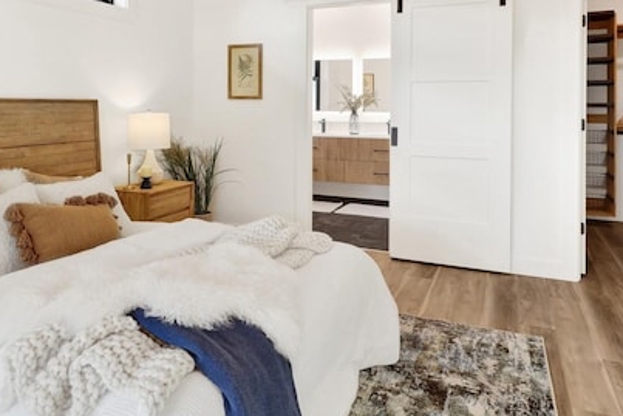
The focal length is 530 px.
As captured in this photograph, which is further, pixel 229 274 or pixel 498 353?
pixel 498 353

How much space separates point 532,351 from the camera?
8.97 feet

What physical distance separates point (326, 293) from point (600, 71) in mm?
5217

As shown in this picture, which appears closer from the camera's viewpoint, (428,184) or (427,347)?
(427,347)

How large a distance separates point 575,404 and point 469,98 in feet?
7.96

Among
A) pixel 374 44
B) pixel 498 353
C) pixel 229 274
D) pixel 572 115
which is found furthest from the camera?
pixel 374 44

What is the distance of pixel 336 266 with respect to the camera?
2273 millimetres

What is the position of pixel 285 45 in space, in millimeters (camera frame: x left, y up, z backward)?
(237, 1454, -4627)

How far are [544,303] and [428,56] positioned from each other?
6.60ft

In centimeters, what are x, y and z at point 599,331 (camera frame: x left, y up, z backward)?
(-162, -69, -304)

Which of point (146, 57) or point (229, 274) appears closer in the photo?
point (229, 274)

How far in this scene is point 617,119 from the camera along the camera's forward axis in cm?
570

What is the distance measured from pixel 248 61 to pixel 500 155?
7.71 feet

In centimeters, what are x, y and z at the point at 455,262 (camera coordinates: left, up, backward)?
(-114, -42, -424)

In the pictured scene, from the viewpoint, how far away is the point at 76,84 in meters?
3.60

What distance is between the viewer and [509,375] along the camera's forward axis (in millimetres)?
2491

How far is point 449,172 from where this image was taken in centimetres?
418

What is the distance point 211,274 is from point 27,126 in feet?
6.96

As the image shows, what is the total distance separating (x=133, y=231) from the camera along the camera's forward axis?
119 inches

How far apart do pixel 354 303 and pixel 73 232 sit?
1344 millimetres

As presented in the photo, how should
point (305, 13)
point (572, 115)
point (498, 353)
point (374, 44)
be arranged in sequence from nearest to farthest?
point (498, 353) < point (572, 115) < point (305, 13) < point (374, 44)

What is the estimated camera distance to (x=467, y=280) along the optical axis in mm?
3938

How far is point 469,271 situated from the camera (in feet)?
13.7
